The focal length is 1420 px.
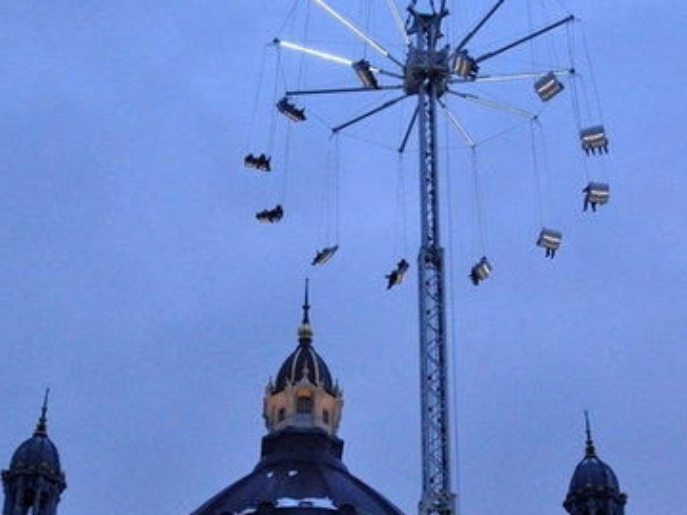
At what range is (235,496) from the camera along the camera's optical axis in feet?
218

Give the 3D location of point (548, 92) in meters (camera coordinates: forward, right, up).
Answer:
(50.38, 7.26, 5.84)

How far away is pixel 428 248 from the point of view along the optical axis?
161ft

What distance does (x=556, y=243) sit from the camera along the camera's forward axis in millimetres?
50956

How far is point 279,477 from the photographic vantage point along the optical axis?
67.9 m

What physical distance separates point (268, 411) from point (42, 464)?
18099 millimetres

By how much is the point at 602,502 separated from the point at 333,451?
54.5 ft

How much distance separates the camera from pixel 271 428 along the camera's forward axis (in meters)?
76.9

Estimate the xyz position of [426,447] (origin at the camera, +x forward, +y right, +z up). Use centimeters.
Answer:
(4582, 269, -615)

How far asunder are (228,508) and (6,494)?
32.9 feet

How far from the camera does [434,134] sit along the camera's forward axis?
50.7m

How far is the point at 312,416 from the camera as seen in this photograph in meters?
76.0

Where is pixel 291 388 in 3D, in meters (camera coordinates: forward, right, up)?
(77.18, -2.85, -7.11)

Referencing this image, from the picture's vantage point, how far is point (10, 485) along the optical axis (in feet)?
203

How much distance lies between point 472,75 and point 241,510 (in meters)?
24.1

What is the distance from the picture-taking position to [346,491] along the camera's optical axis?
6688 cm
